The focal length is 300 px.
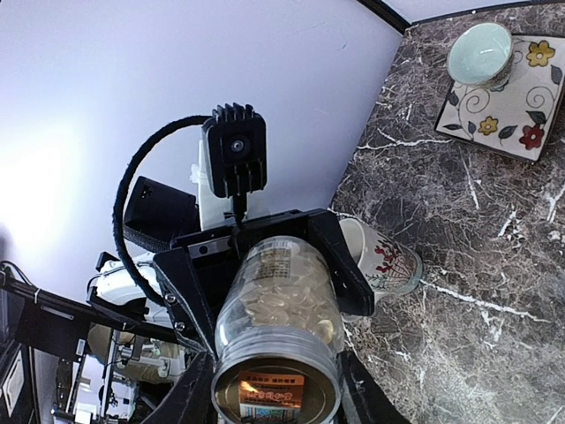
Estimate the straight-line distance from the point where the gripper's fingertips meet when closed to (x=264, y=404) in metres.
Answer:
0.017

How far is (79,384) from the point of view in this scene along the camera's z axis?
9.500 ft

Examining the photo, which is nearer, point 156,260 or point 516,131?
point 156,260

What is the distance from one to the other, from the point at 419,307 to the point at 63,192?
734 millimetres

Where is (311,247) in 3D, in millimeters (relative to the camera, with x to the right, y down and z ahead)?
(19, 18, 150)

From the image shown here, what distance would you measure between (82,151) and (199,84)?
292 mm

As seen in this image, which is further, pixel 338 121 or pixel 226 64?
pixel 338 121

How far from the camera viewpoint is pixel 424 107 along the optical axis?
0.507 metres

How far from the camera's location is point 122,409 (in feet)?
9.830

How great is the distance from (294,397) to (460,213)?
407 millimetres

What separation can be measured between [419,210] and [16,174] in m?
0.836

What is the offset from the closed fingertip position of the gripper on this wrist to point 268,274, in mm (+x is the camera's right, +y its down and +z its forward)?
(-2, -28, 24)

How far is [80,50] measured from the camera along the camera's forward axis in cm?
48.2

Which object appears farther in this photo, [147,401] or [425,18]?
[147,401]

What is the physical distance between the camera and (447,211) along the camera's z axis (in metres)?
0.405

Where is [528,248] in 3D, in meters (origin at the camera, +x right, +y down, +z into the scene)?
(0.305, 0.043, 0.272)

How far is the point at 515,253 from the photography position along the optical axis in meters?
0.287

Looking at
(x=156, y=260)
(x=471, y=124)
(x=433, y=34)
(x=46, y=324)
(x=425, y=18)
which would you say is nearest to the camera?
(x=156, y=260)

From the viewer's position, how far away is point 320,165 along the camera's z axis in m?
0.715

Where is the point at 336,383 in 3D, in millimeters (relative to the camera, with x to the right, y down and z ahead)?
(18, 49, 76)

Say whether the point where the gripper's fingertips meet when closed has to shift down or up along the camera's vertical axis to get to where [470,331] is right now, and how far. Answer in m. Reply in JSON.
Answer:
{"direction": "down", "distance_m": 0.099}

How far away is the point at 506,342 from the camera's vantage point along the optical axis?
0.848ft

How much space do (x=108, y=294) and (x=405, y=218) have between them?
1.637ft

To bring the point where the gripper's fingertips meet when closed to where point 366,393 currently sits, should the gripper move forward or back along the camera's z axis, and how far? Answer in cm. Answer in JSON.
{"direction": "back", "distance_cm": 2.7}

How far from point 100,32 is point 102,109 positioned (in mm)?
172

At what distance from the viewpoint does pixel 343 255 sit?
0.167 metres

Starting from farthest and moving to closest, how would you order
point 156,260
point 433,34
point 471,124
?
point 433,34 > point 471,124 > point 156,260
